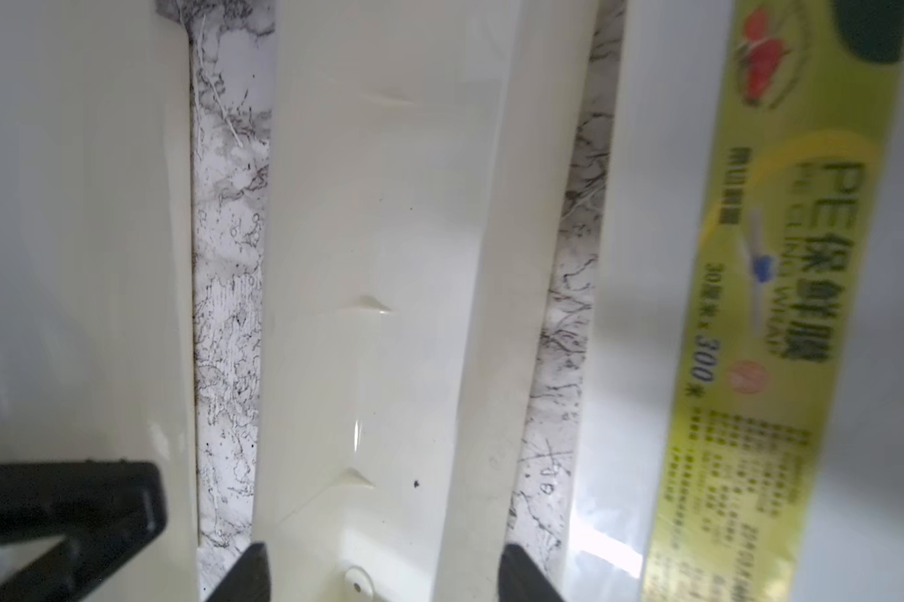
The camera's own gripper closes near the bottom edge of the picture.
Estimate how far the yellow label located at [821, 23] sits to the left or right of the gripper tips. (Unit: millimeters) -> Around 90 mm right.
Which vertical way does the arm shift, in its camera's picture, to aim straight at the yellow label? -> Move the hand up.
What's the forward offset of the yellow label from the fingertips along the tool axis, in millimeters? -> I'd say 47 mm.
